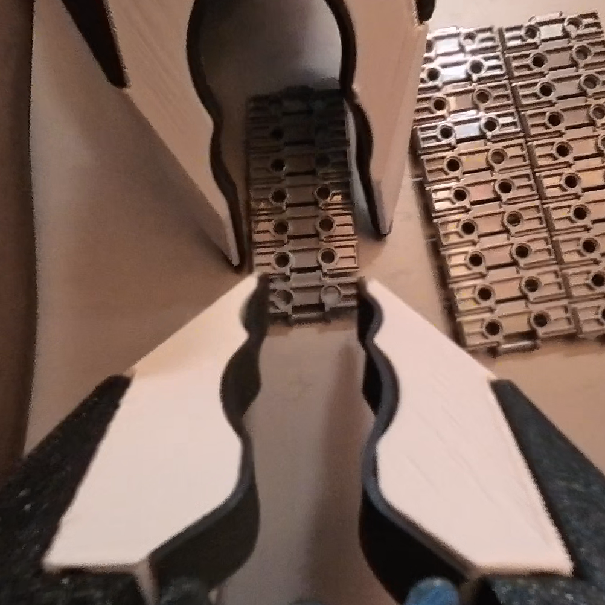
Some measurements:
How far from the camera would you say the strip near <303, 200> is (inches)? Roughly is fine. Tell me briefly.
The strip near <303, 200> appears at a camera distance of 7 inches.

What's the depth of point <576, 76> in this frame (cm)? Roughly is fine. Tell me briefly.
The range from the camera to point <576, 76> is 18 centimeters.

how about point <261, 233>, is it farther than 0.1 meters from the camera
Yes

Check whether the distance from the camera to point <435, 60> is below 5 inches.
No

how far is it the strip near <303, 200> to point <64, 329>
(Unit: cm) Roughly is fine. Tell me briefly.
Between the strip near <303, 200> and point <64, 329>, the distance is 10 centimeters.

